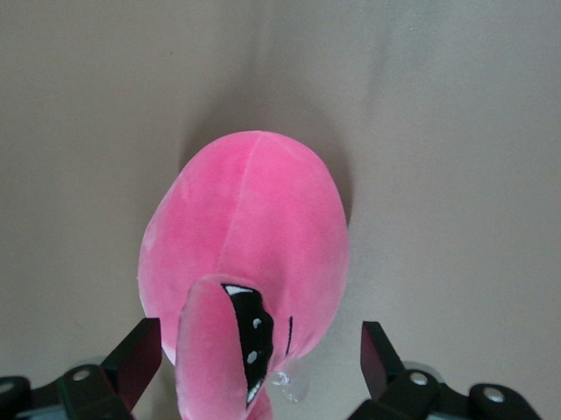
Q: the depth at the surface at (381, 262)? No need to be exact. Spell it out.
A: twenty-nine centimetres
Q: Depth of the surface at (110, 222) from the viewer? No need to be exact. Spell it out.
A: thirty-four centimetres
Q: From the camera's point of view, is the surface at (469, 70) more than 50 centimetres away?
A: nope
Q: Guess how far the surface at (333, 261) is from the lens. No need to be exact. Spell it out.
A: twenty centimetres
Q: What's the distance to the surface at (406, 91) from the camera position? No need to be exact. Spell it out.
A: twenty-four centimetres
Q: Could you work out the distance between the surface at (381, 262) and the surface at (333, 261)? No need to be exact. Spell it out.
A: eleven centimetres
